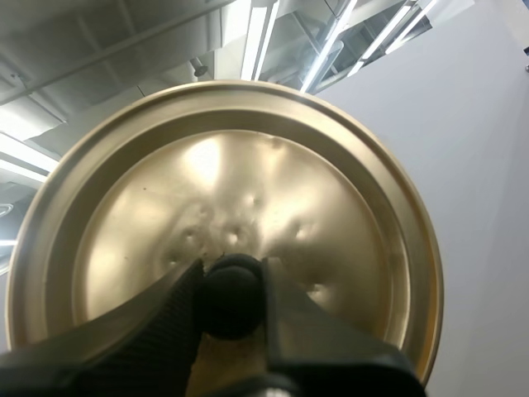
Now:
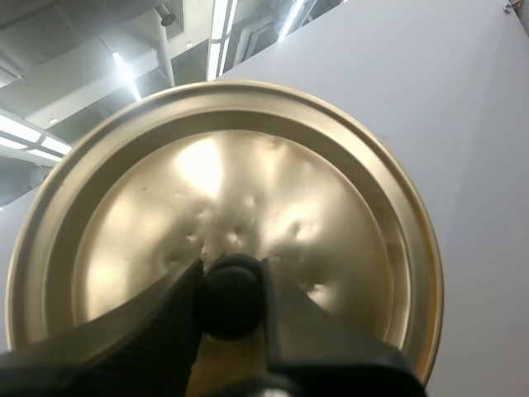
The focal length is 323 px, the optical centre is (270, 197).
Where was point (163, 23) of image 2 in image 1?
[196, 74]
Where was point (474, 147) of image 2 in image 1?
[505, 200]
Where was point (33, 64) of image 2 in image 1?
[78, 109]
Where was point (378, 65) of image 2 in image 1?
[404, 120]
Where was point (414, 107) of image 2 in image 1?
[441, 161]
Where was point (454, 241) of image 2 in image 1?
[488, 298]
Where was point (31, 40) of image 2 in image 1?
[79, 90]
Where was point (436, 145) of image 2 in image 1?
[465, 197]
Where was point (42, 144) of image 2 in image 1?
hidden
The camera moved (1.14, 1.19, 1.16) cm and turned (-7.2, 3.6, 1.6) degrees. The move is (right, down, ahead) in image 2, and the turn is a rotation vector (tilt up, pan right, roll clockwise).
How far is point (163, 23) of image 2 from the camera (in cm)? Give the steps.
Same point in image 1: (196, 74)
Lens distortion: small
Without the rotation = (196, 74) rotated by (7.2, -3.6, -1.6) degrees = (165, 25)
Shift in x = 165 - 163 = 2 px, too small to triangulate
Estimated depth ~ 235.2 cm
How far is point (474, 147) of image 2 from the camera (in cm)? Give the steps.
Same point in image 1: (505, 200)
Lens distortion: small
Without the rotation = (505, 200) rotated by (7.2, -3.6, -1.6) degrees = (476, 154)
Shift in y = 154 - 147 = 7 px, too small to triangulate
Estimated depth ~ 54.9 cm
